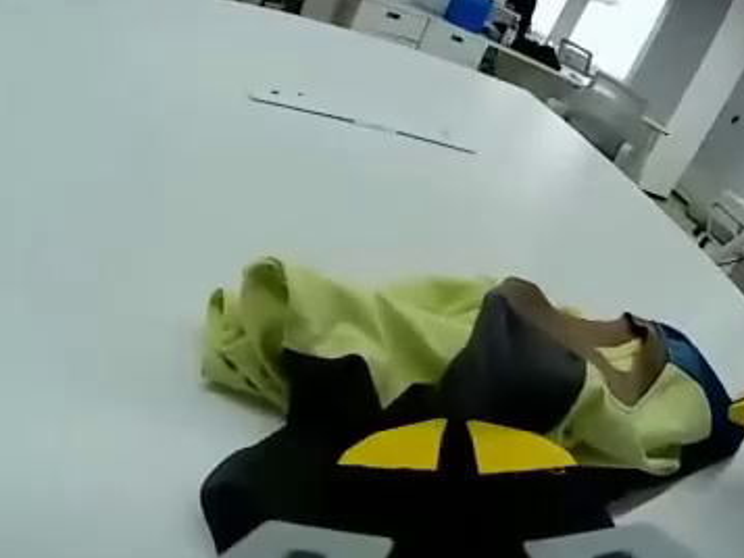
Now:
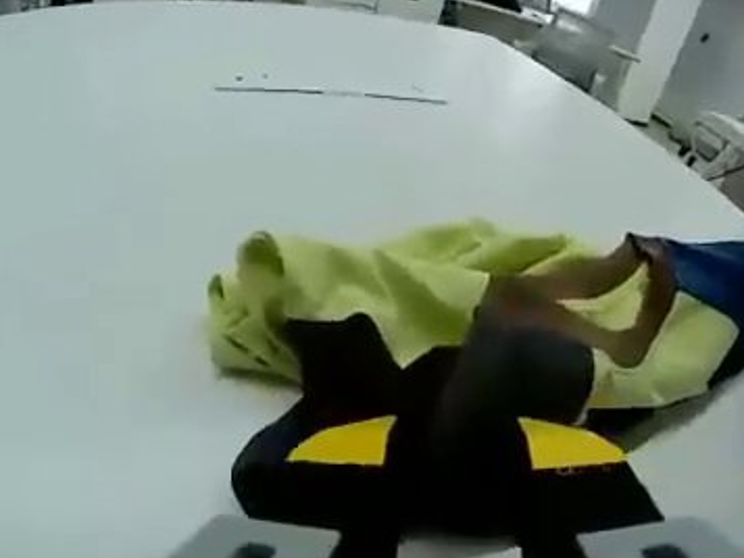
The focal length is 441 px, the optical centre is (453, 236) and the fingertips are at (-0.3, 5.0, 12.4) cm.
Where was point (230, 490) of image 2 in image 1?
[198, 506]
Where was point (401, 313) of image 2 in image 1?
[394, 359]
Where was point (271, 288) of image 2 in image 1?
[272, 314]
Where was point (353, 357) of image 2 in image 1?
[341, 396]
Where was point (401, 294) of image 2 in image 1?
[397, 342]
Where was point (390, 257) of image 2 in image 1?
[392, 303]
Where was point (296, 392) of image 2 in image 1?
[280, 419]
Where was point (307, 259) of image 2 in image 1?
[312, 292]
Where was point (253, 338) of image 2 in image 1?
[245, 359]
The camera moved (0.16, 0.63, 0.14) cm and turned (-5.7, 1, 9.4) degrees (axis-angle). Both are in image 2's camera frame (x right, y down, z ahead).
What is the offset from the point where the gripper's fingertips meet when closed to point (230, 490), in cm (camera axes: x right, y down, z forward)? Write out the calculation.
Same point in image 1: (198, 506)
Lens distortion: too large to triangulate
Estimated depth ≈ 13.0 cm
Right of the camera ≈ -8.4 cm
Down from the camera ≈ 9.6 cm
Offset = (right, down, depth) - fingertips = (-8.4, 9.6, 13.0) - (-0.3, 5.0, 12.4) = (-8.1, 4.6, 0.6) cm
Would closing now pinch that exact spot? no
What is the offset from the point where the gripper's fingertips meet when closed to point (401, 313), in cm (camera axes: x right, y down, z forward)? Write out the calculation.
Same point in image 1: (394, 359)
Lens distortion: too large to triangulate
Estimated depth ≈ 19.4 cm
Right of the camera = (x - centre x) · depth / focal length = (401 - 453) · 19.4 / 441 = -2.3 cm
Down from the camera = (y - centre y) · depth / focal length = (313 - 236) · 19.4 / 441 = 3.4 cm
Offset = (right, down, depth) - fingertips = (-2.3, 3.4, 19.4) - (-0.3, 5.0, 12.4) = (-2.0, -1.6, 7.0) cm
Would closing now pinch that exact spot? no
